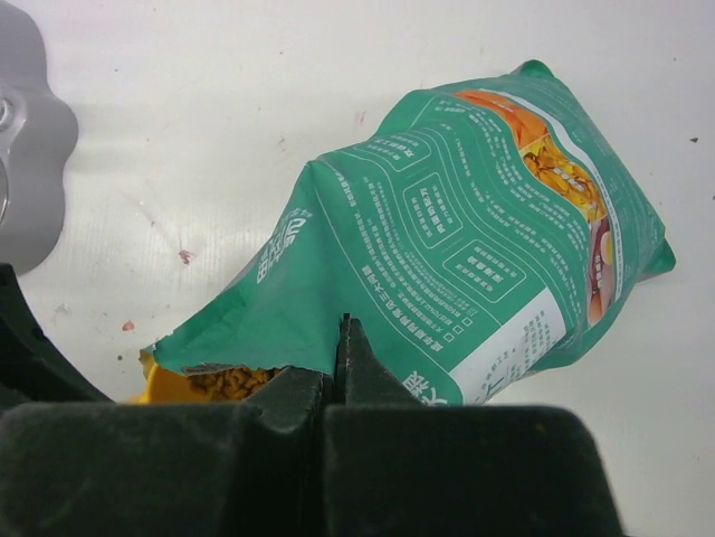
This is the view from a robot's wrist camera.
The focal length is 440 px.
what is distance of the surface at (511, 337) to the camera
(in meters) 0.175 metres
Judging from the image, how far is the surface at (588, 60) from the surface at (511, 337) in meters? 0.391 metres
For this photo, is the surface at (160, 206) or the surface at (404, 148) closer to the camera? the surface at (404, 148)
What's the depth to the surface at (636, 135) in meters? 0.428 metres
